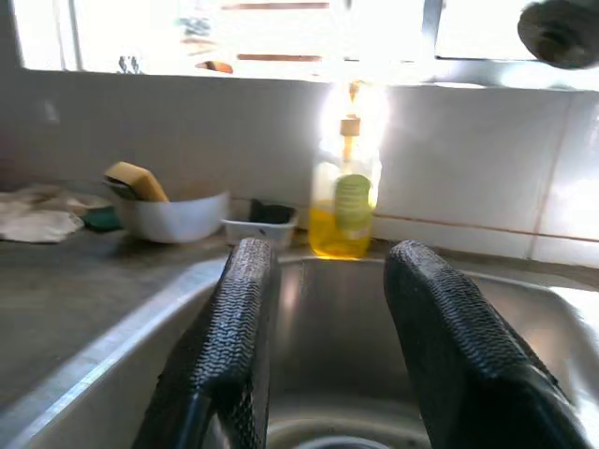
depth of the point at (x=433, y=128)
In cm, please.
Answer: It's 43.0cm away.
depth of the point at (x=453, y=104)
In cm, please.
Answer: It's 41.8cm away.
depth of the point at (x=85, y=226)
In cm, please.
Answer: It's 49.0cm away.
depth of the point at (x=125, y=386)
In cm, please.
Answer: It's 25.5cm away.
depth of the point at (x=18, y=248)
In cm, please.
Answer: It's 41.9cm away.
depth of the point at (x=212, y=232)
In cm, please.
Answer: It's 45.1cm away.
